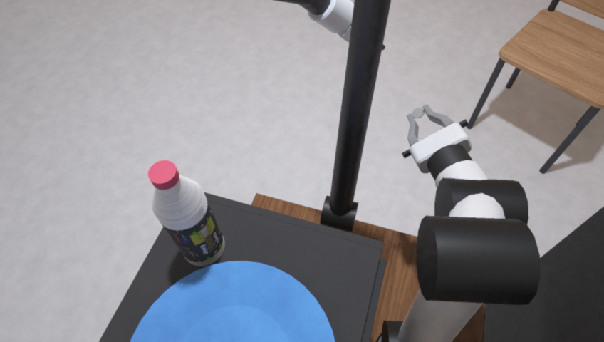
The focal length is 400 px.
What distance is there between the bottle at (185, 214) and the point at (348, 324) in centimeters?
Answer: About 25.5 centimetres
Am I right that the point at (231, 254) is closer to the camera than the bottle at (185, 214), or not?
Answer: Nope
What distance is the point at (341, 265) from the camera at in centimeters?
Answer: About 57.4 centimetres
